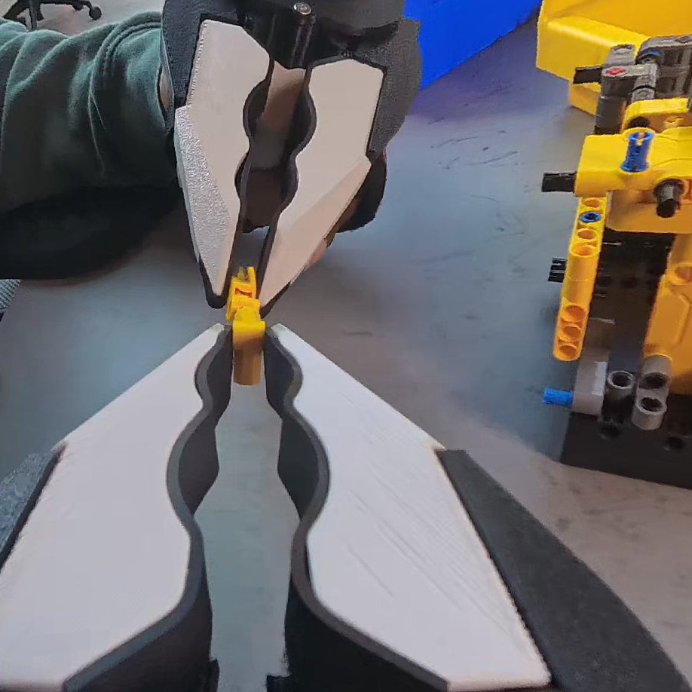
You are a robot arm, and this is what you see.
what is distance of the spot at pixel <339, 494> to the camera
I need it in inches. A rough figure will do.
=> 3
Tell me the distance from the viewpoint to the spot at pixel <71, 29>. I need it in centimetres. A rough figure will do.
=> 340
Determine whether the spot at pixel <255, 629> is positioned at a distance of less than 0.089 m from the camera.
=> No
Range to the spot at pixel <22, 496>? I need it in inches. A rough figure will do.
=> 3
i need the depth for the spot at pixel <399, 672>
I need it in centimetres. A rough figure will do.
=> 6
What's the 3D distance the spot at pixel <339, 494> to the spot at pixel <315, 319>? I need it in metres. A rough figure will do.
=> 0.20
